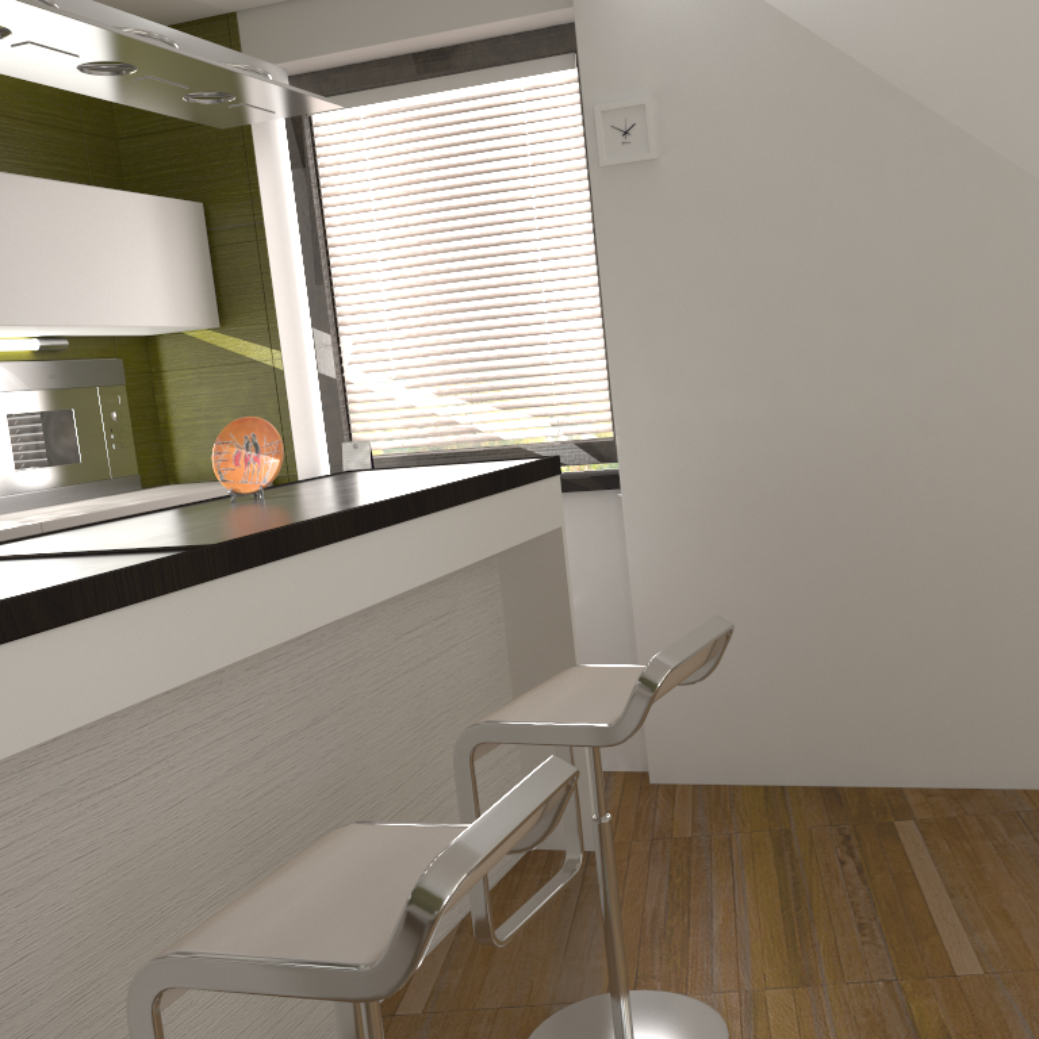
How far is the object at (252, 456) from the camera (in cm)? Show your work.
Endpoints: (246, 416), (246, 493)
Real size ≈ 18.0 cm
Size in the image = 493 - 416 = 77 px
Focal length ≈ 1200 px
Depth = focal length × real size / size in the image = 1200 × 18.0 / 77 = 280.5 cm
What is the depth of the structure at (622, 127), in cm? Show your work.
Endpoints: (623, 103), (628, 163)
Real size ≈ 18.2 cm
Size in the image = √((628 - 623)² + (163 - 103)²) = 60 px
Depth = focal length × real size / size in the image = 1200 × 18.2 / 60 = 364.0 cm
